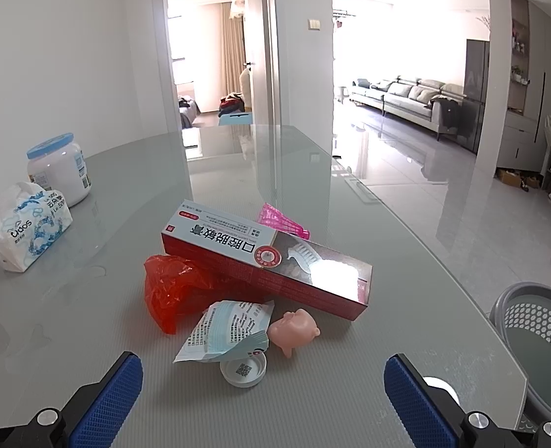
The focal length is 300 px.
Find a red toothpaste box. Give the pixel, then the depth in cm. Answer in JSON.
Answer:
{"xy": [266, 259], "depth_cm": 27.5}

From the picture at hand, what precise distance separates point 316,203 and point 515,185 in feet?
11.530

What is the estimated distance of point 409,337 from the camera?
0.872ft

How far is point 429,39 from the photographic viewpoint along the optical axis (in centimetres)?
393.9

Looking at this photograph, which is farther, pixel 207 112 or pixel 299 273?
pixel 207 112

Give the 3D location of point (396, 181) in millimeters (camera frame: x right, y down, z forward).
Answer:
(1082, -409, 2561)

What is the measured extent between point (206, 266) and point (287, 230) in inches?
5.33

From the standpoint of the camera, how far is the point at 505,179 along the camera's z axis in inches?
106.27

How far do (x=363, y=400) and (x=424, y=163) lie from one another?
10.927ft

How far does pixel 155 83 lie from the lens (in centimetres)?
191.5

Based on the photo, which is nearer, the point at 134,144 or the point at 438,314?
the point at 438,314

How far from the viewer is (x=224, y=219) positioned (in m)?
0.299

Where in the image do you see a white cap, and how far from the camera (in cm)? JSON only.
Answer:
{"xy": [244, 372], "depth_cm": 23.5}

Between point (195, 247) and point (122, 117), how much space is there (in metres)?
1.937

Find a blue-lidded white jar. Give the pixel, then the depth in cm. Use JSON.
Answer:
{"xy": [57, 168], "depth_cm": 51.7}

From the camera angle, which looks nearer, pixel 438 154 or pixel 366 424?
pixel 366 424

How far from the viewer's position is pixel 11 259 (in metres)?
0.356

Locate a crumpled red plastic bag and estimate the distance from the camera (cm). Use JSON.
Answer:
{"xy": [178, 293], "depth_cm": 26.4}

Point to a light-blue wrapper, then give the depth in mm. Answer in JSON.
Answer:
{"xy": [227, 333], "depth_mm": 214}

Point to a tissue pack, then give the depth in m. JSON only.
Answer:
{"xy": [30, 227], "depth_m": 0.385}

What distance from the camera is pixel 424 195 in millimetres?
2312

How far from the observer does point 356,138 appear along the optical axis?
12.461 feet

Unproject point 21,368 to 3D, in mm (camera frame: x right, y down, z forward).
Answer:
(-287, 149, 219)
